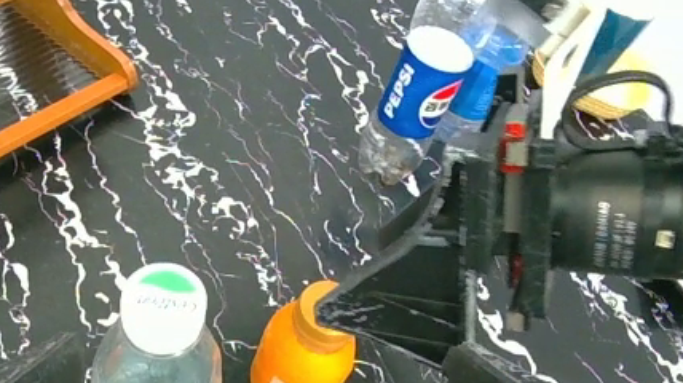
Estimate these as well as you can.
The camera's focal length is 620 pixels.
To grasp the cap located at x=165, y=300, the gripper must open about 31 mm.
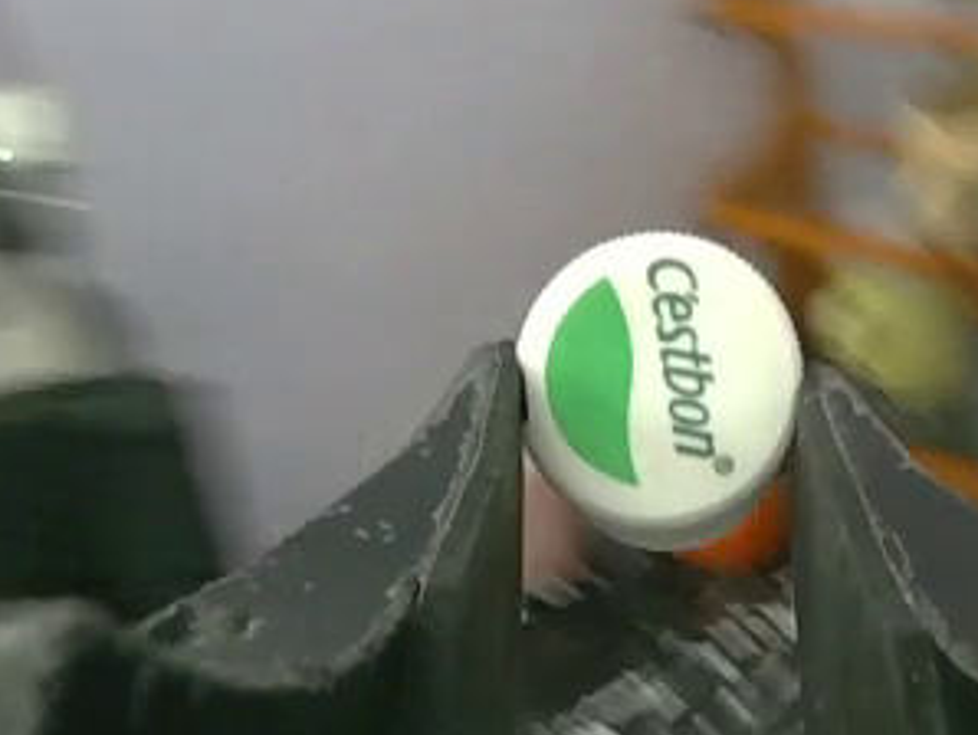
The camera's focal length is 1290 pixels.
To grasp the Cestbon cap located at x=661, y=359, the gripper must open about 32 mm.
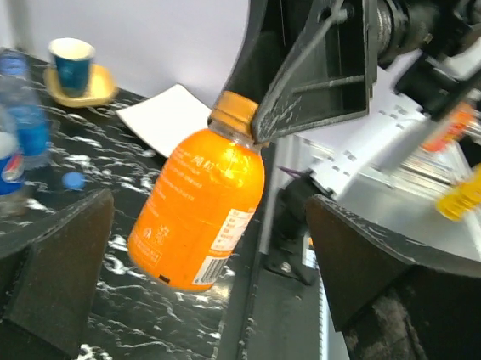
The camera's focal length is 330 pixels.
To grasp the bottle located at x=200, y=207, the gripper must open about 59 mm.
